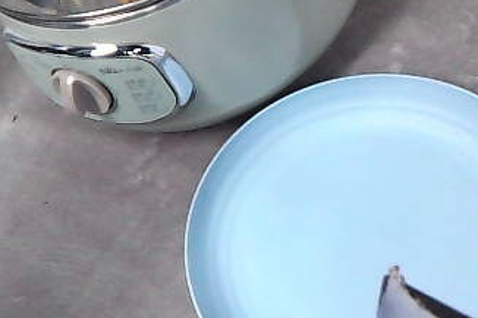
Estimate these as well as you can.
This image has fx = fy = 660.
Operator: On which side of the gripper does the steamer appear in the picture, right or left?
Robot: right
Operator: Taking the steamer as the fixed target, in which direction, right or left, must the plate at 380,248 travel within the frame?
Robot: left
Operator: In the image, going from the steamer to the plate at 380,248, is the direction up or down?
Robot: down
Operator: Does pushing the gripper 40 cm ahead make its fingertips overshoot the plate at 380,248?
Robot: yes
